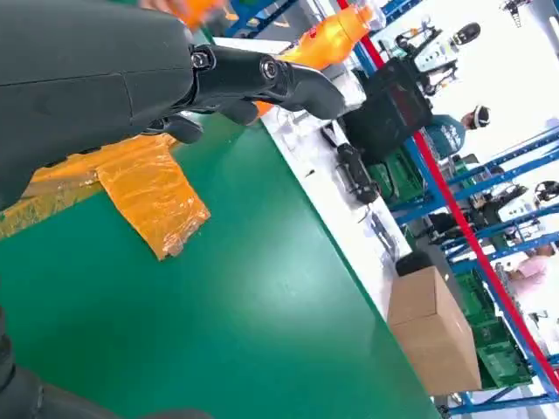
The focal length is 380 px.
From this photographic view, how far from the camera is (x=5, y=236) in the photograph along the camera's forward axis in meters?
0.297

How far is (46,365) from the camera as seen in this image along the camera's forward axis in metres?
0.282

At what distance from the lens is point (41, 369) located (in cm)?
27.8

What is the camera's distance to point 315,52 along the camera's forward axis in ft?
2.143

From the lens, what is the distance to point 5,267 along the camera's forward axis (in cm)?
28.7

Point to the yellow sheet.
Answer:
(139,188)

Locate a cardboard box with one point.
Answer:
[431,326]

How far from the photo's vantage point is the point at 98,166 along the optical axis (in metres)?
0.397
